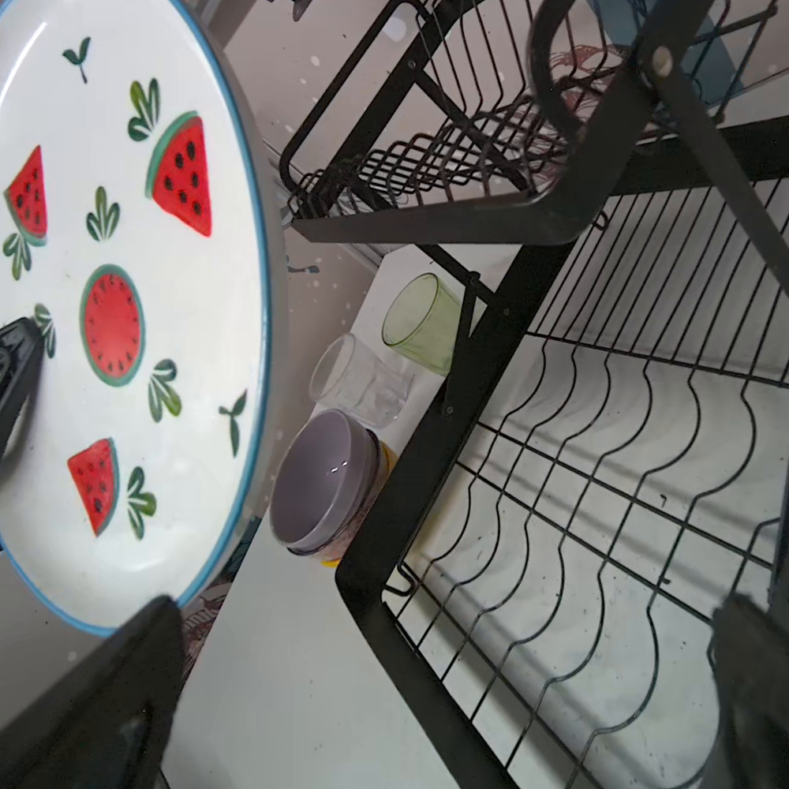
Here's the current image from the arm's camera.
With respect to the gripper tips, the lateral displacement of the plate at 107,224 is 11.6 centimetres left.
For the fingers to line up with the dish rack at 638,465, the hand should shift 12.9 centimetres right.
The remaining forward travel before the fingers are even with the plate at 107,224 is 11.7 centimetres.
Along the tool axis, the dish rack sits beyond the tool tip by 21.1 centimetres.
